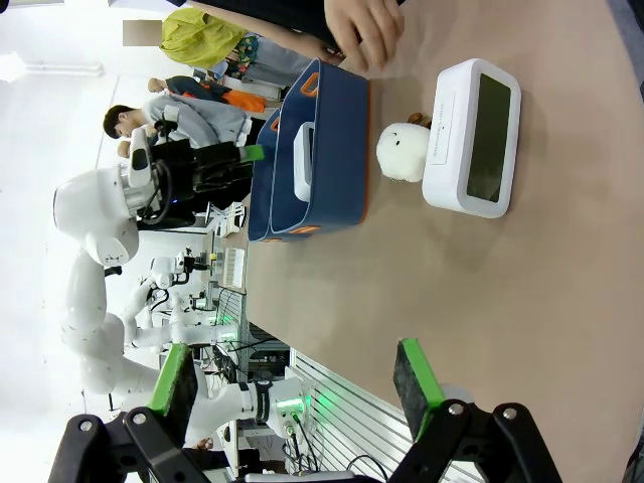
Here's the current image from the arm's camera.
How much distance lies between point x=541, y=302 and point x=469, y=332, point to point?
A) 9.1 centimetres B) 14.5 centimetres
A

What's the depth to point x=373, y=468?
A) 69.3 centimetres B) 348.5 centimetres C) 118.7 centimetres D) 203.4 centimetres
A

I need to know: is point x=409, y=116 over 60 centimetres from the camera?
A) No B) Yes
A

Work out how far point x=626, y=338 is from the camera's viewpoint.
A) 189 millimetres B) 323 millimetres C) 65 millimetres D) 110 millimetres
A

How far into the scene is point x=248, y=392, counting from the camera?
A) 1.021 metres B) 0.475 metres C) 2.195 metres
A

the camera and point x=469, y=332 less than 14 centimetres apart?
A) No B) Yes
A

